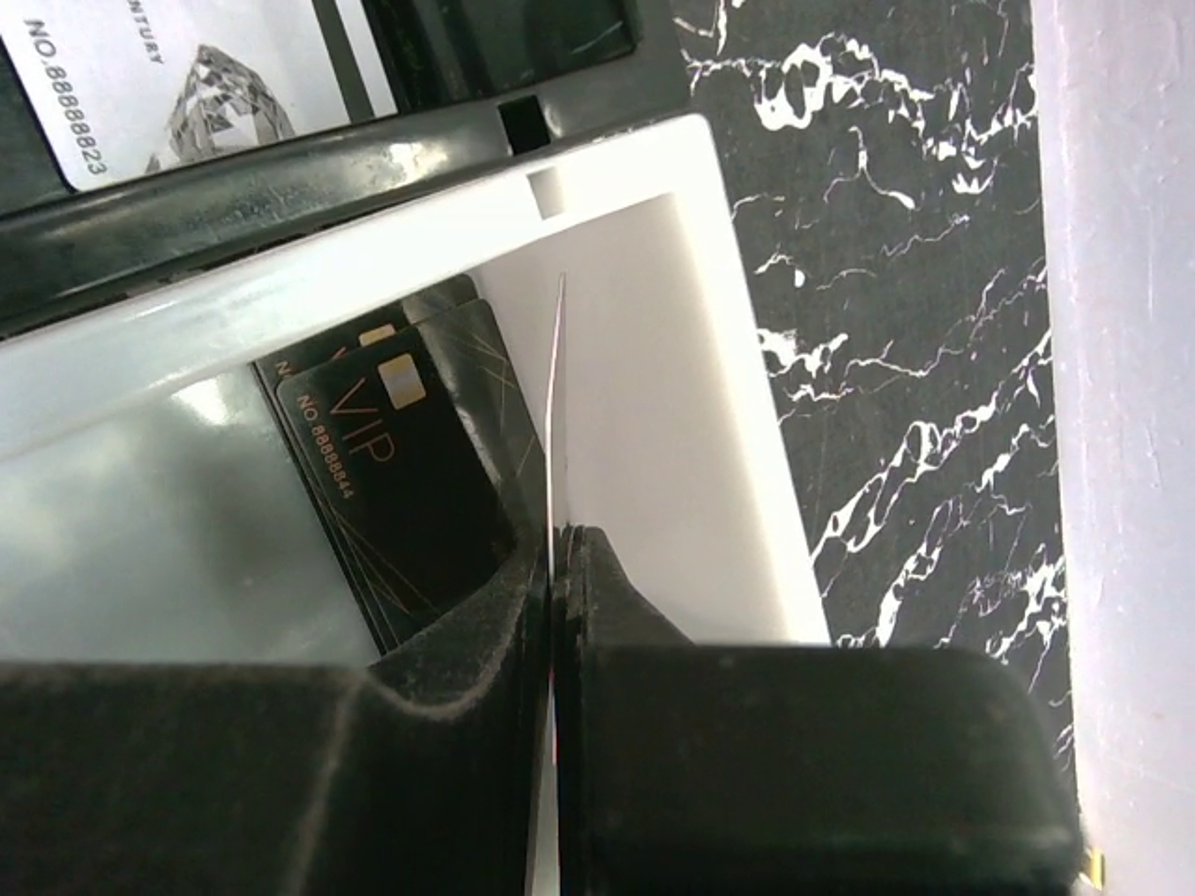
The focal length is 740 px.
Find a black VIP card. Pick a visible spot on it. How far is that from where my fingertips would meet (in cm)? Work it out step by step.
Where the fingertips would meet: pixel (558, 537), depth ≈ 14.9 cm
Black VIP card: pixel (404, 486), depth ≈ 17.3 cm
Forward = object depth - fingertip depth = 17.3 - 14.9 = 2.4 cm
Right of the fingertips ≈ -3.8 cm
Down from the fingertips ≈ -0.9 cm
Total distance = √(forward² + right² + down²) = √(2.4² + (-3.8)² + (-0.9)²) = 4.6 cm
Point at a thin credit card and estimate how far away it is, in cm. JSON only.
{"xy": [139, 84], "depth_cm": 13.1}
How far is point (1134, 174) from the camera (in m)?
0.35
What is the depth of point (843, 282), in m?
0.28
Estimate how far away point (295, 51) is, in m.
0.15
